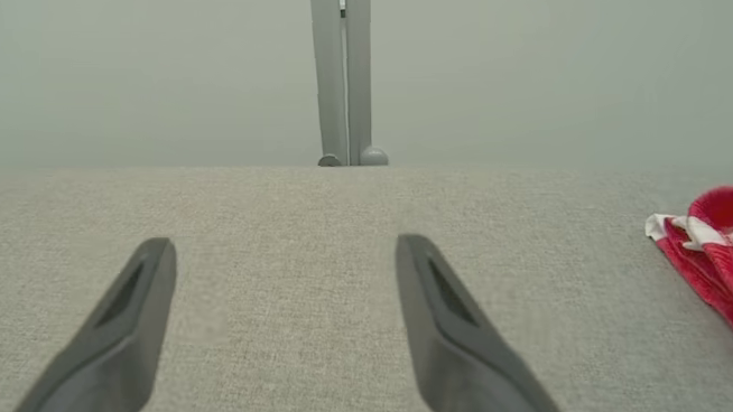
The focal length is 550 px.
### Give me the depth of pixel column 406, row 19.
729 mm

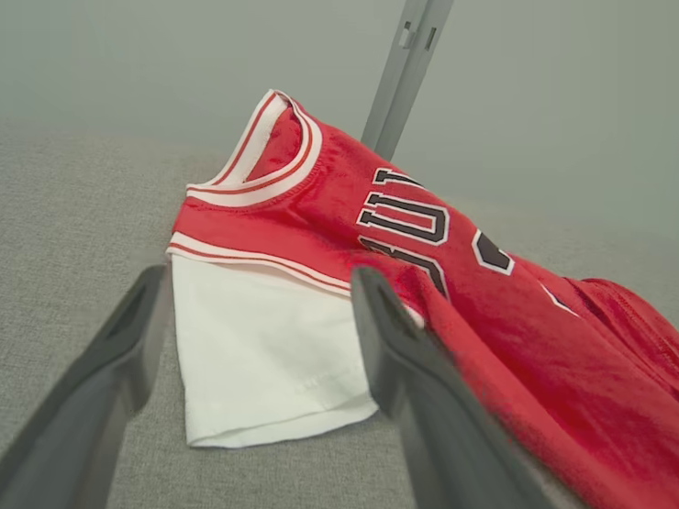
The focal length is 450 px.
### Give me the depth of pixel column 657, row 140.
925 mm

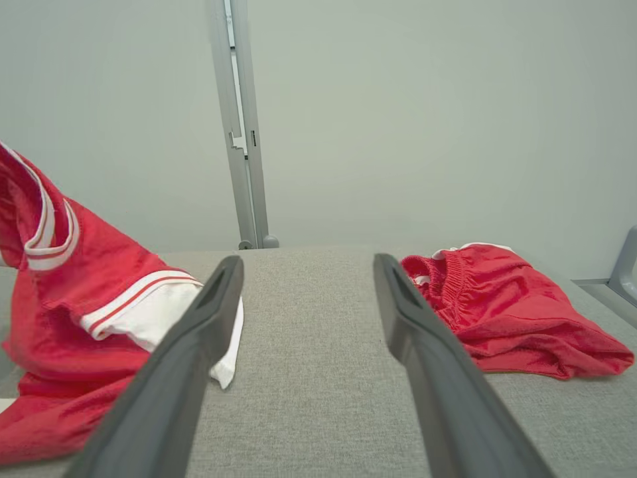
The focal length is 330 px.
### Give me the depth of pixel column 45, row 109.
665 mm

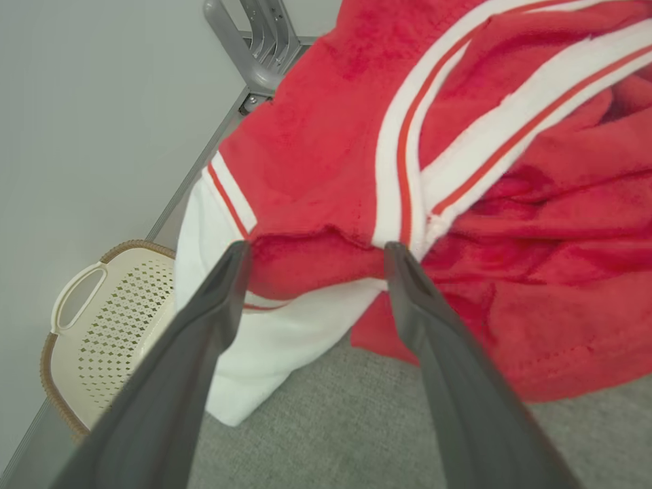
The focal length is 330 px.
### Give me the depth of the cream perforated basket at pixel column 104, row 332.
516 mm

